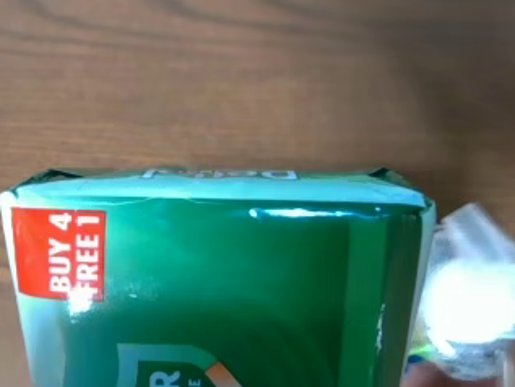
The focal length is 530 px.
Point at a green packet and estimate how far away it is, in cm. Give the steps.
Position in the image: (215, 282)
Edges: (30, 358), (402, 358)
Size in pixels = 402 - 30 = 372 px
Real size ≈ 4.8 cm
Depth = focal length · real size / size in pixels = 530 · 4.8 / 372 = 6.8 cm
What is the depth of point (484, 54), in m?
0.38
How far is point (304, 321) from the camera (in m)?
0.06
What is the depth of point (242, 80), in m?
0.40
